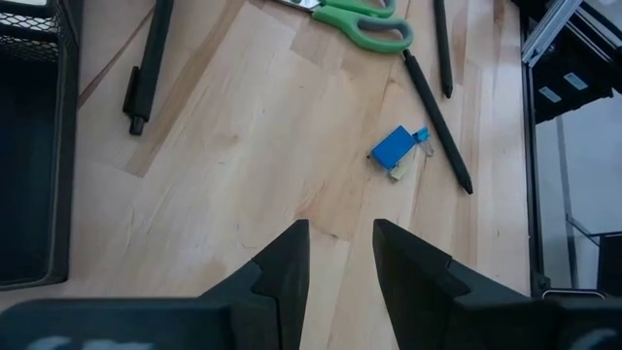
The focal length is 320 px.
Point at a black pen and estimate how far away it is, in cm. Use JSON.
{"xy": [461, 171], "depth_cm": 27.7}
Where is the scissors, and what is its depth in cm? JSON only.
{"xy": [355, 17], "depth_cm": 27.1}
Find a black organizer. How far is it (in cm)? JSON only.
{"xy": [40, 28], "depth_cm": 14.5}
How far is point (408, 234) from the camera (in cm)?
9.1
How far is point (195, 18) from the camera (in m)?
0.212
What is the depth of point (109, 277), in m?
0.149
